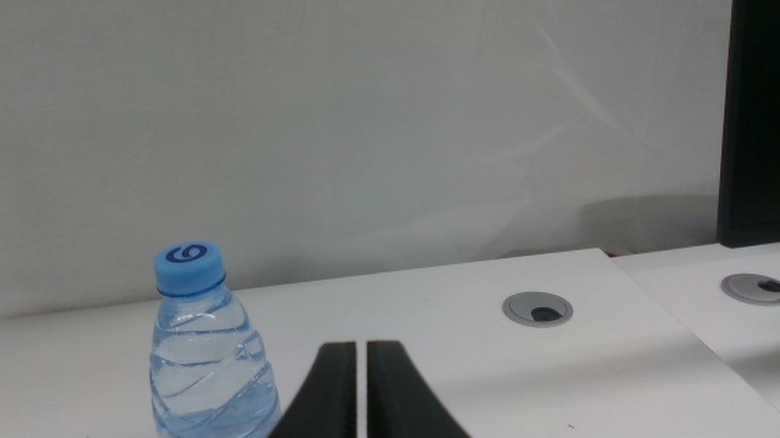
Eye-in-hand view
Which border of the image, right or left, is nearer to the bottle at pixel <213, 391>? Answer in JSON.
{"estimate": "left"}
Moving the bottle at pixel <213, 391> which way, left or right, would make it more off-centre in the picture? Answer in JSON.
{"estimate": "left"}
